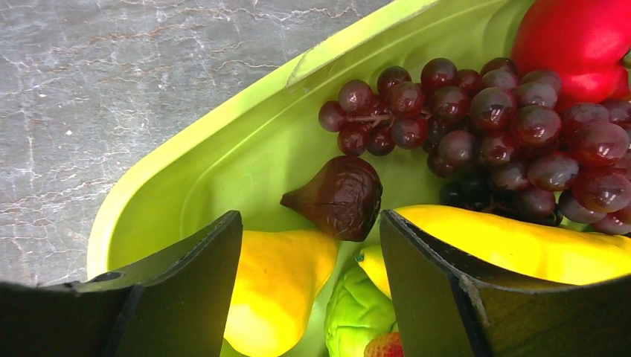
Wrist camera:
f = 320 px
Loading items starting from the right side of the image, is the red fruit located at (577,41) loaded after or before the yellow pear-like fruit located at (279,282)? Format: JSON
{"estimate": "before"}
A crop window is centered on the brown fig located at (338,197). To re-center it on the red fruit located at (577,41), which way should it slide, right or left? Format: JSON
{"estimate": "right"}
